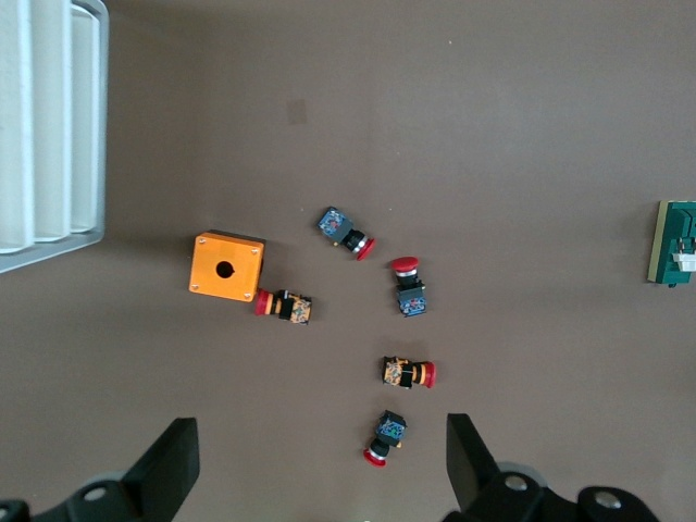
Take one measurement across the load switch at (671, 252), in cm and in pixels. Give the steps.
Actual size: about 12.4 cm
Edges: (671, 200), (671, 286)
Size in pixels = 286 - 200 = 86 px
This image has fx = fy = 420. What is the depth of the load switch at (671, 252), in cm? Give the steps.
Depth = focal length * actual size / size in pixels = 420 * 12.4 / 86 = 60.6 cm
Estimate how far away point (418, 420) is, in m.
0.65
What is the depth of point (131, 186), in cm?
54.0
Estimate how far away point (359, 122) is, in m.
0.55
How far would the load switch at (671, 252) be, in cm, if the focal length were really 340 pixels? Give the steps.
Depth = focal length * actual size / size in pixels = 340 * 12.4 / 86 = 49.0 cm
